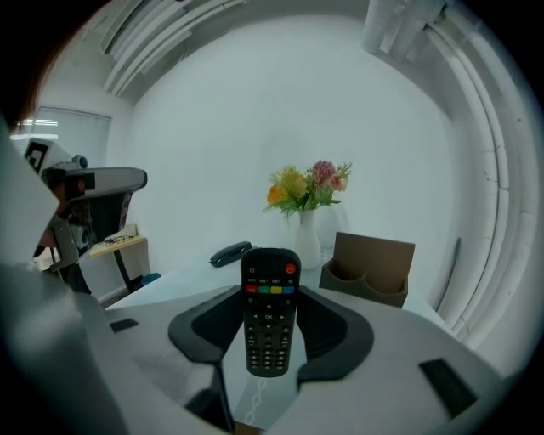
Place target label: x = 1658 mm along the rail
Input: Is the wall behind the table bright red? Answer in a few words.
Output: No, it's white.
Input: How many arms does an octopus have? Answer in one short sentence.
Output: An octopus has eight arms.
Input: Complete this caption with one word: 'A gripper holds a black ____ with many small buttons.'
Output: Remote
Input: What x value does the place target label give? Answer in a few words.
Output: 1658 mm
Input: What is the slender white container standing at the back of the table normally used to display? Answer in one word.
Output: Flowers
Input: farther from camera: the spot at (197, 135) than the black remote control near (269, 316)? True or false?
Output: True
